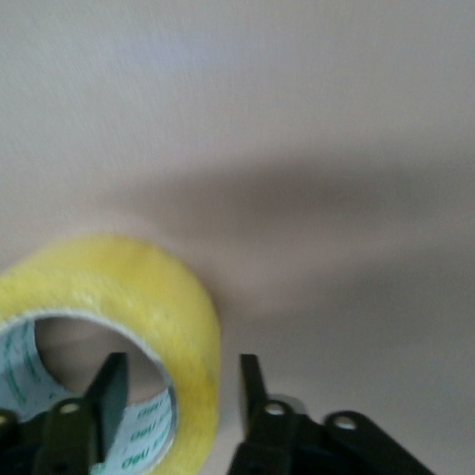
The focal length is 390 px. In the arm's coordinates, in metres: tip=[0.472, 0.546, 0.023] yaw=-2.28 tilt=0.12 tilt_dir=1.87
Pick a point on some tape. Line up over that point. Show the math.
Tape: at (112, 282)
Going straight down, the gripper lands at: (185, 376)
Error right in the image ≈ -0.020 m
Error up in the image ≈ 0.050 m
Image right, in the arm's axes = (cos(yaw), sin(yaw)) = (cos(-2.28), sin(-2.28)) = (-0.651, -0.759)
Image up, in the arm's axes = (-sin(yaw), cos(yaw)) = (0.759, -0.651)
Move = error right · image right + error up · image up = -0.020 · (-0.651, -0.759) + 0.050 · (0.759, -0.651) = (0.051, -0.017) m
Goal = tip + move = (0.472, 0.546) + (0.051, -0.017) = (0.523, 0.529) m
Distance to move = √(0.051² + (-0.017)²) = 0.054 m
Lined up already (within 0.02 m)? 0.054 ≥ 0.02, so no
